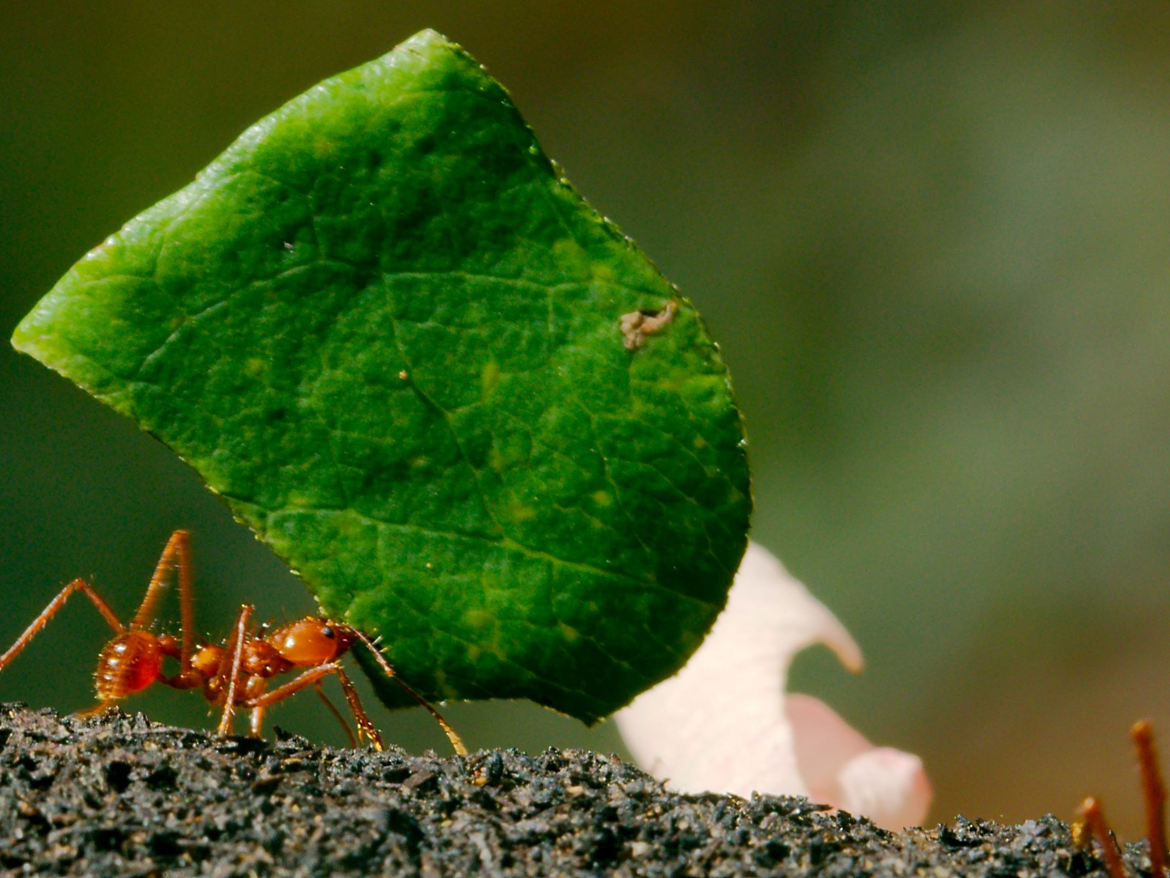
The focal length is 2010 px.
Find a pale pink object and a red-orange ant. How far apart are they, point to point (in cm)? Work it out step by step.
Pale pink object: at (760, 712), depth ≈ 6.5 cm
Red-orange ant: at (217, 661), depth ≈ 6.2 cm
Offset across the image ≈ 1.7 cm
Depth offset = 6.5 - 6.2 = 0.3 cm
Distance = √(offset across the image² + depth offset²) = √(1.7² + 0.3²) = 1.7 cm
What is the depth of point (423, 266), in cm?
4.5
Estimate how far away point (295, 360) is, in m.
0.04
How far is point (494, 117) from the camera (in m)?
0.04
